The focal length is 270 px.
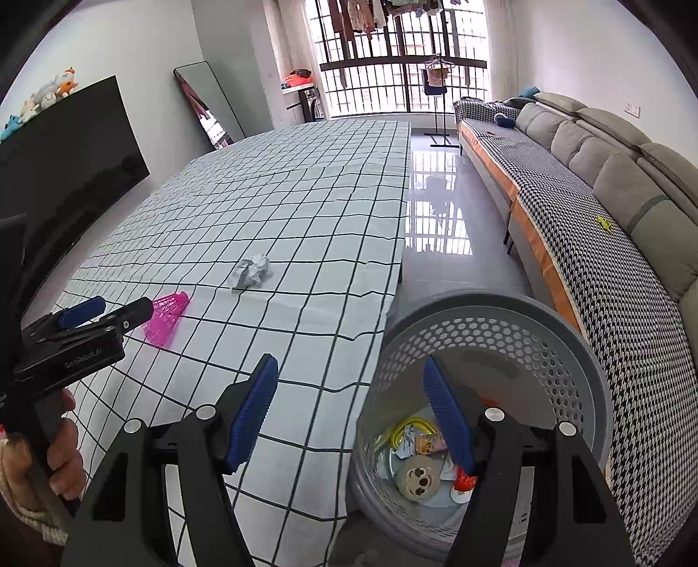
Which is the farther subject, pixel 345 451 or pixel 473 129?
pixel 473 129

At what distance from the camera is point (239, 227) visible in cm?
37.9

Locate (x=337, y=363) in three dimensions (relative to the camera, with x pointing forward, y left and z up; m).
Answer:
(0.202, 0.010, -0.051)

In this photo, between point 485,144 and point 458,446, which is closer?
point 458,446

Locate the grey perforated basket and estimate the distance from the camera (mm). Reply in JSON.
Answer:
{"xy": [502, 301], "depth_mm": 255}

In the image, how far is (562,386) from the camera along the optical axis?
22.1cm

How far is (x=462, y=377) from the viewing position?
35.0 cm

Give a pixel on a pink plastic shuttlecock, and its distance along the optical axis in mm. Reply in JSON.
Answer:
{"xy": [168, 316], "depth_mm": 249}

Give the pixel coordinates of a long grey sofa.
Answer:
[611,262]

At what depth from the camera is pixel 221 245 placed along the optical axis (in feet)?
1.16

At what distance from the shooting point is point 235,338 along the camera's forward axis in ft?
0.77

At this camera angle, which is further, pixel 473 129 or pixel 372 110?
pixel 372 110

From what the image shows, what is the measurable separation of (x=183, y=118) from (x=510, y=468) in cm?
247.1

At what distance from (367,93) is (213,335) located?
401.8 cm

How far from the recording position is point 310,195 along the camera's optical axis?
416 mm

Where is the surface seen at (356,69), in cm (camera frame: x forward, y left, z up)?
(271.1, -8.1, 317.1)

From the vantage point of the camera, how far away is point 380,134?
0.63 metres

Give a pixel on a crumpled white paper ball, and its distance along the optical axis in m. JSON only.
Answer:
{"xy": [252, 271], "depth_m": 0.268}

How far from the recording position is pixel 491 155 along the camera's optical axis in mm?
1276

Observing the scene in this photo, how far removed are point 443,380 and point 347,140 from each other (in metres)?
0.71

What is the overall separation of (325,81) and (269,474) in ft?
13.43
